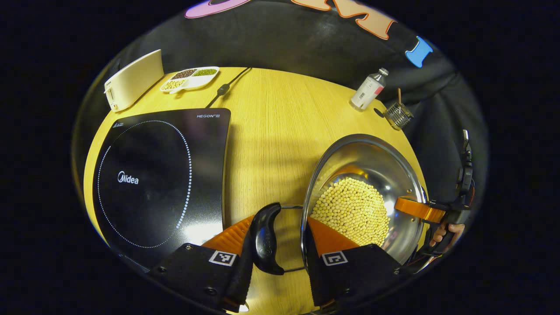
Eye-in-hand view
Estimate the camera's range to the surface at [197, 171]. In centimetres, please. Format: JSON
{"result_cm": 12.5}

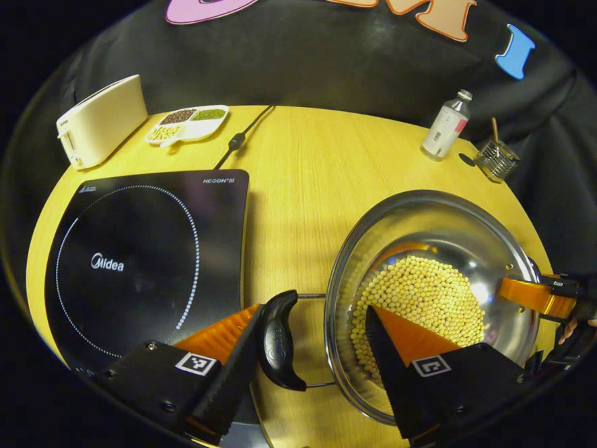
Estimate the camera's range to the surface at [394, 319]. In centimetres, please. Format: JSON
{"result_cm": 11.2}

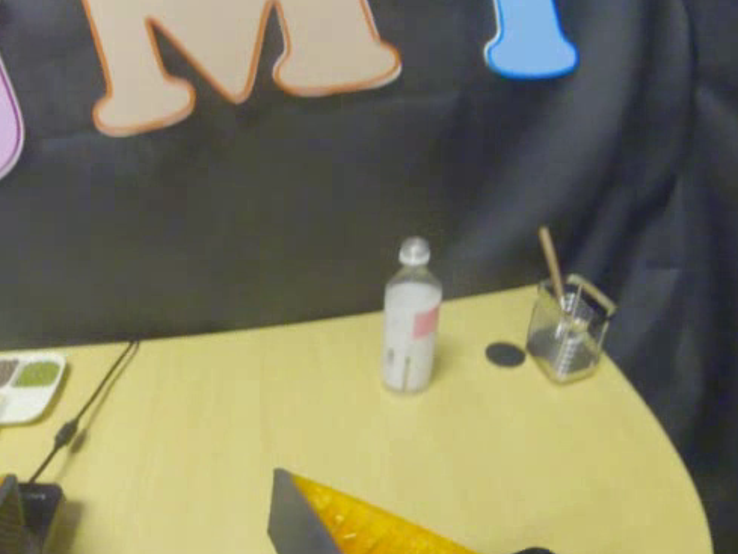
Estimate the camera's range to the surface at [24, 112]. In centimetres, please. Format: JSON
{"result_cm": 43.5}

